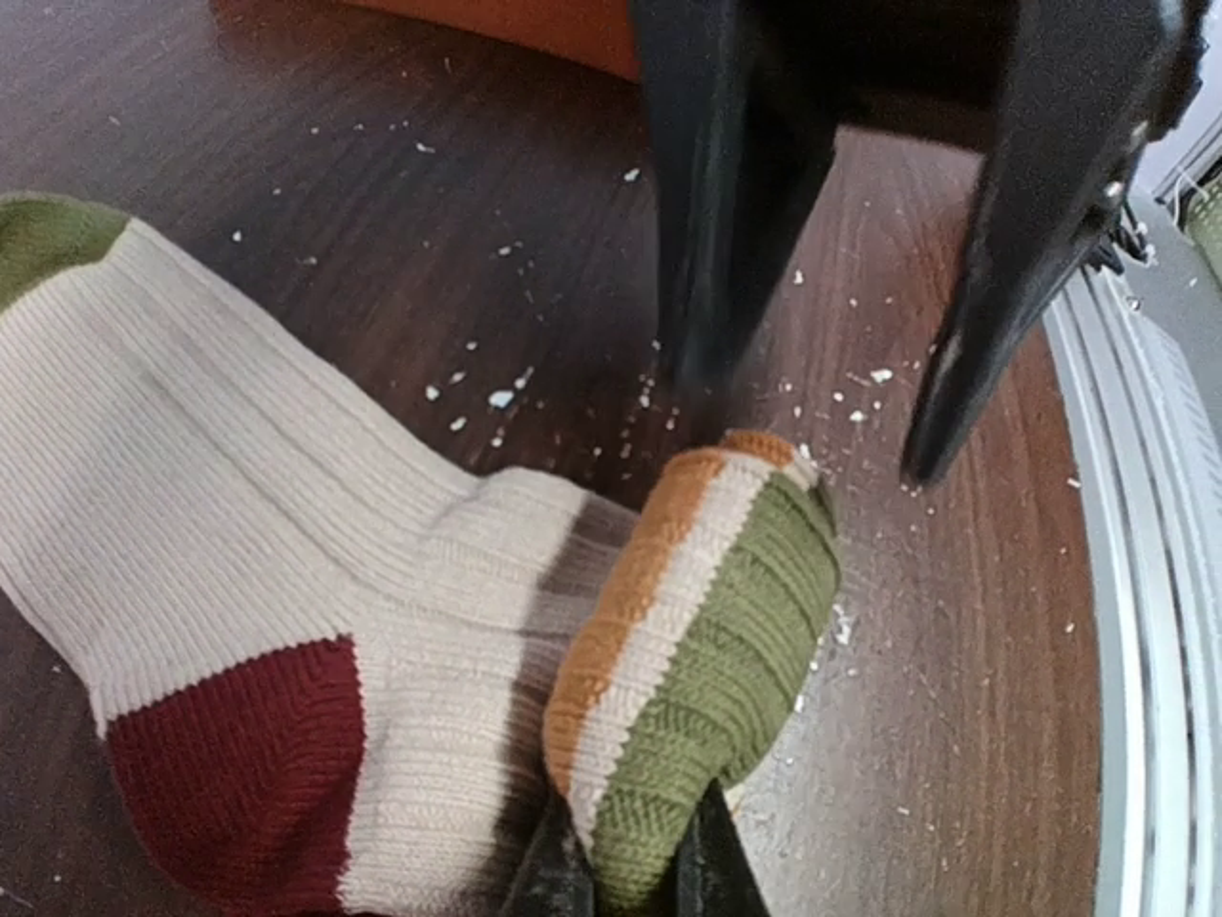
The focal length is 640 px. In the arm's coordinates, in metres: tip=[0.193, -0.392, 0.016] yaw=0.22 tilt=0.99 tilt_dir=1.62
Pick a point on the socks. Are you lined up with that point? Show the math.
Socks: at (249, 497)
Where the gripper would land, going straight down: (634, 804)
Gap right in the image ~ -0.073 m
Gap up in the image ~ 0.046 m
Image right, in the arm's axes = (cos(yaw), sin(yaw)) = (cos(0.22), sin(0.22)) = (0.976, 0.218)
Image up, in the arm's axes = (-sin(yaw), cos(yaw)) = (-0.218, 0.976)
Move = gap right * image right + gap up * image up = -0.073 * (0.976, 0.218) + 0.046 * (-0.218, 0.976) = (-0.081, 0.029) m
Goal = tip + move = (0.193, -0.392) + (-0.081, 0.029) = (0.112, -0.363) m
Distance to move = sqrt((-0.081)**2 + 0.029**2) = 0.086 m
Lined up (within 0.02 m)? 0.086 >= 0.02, so no
